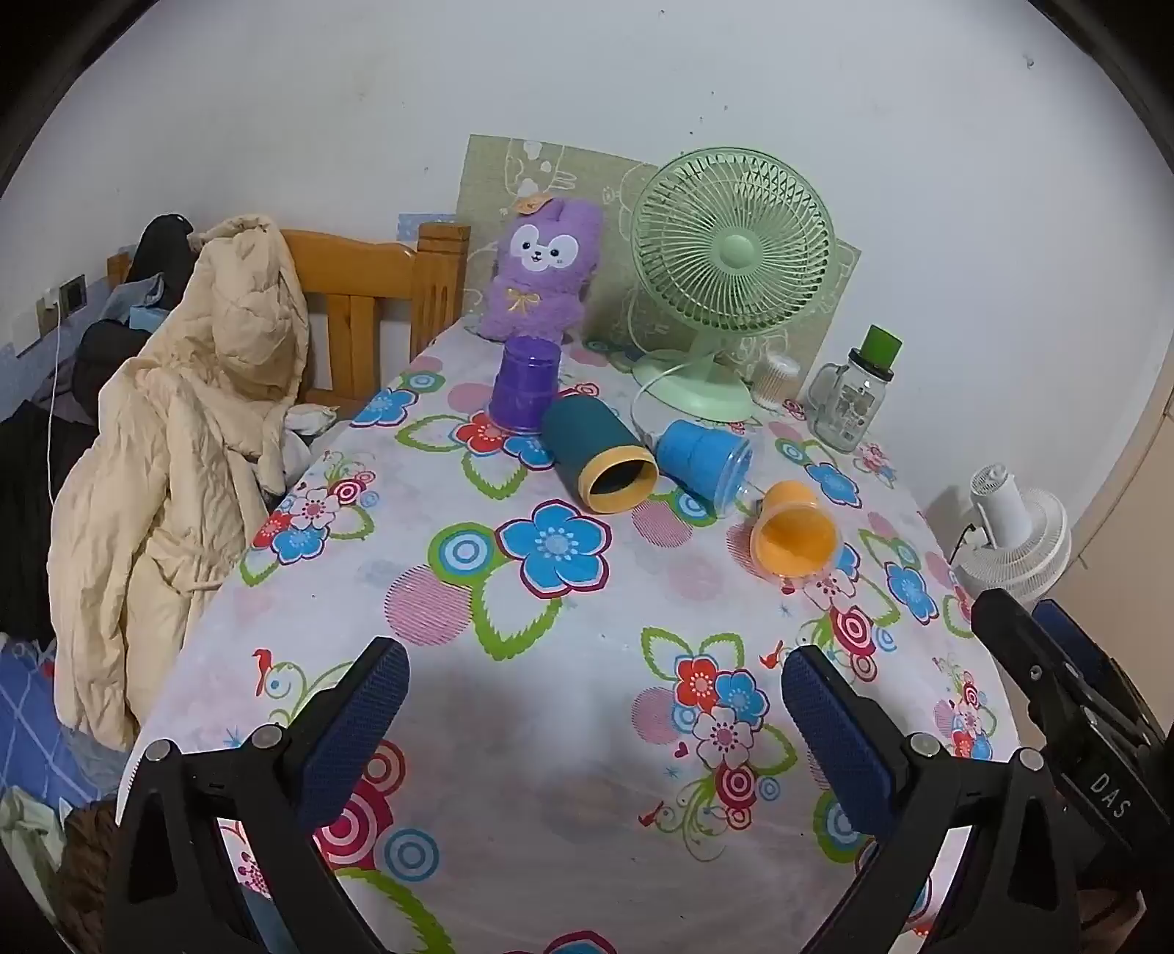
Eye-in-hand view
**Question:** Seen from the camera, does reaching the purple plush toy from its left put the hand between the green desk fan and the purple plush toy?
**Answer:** No.

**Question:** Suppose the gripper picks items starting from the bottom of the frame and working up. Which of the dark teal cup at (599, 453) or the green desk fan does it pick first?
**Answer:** The dark teal cup.

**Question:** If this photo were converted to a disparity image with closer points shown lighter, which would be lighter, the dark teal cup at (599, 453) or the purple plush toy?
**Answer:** The dark teal cup.

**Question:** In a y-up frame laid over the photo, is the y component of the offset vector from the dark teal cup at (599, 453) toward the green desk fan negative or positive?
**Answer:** Positive.

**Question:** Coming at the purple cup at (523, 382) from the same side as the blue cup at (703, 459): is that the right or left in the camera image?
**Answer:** Right.

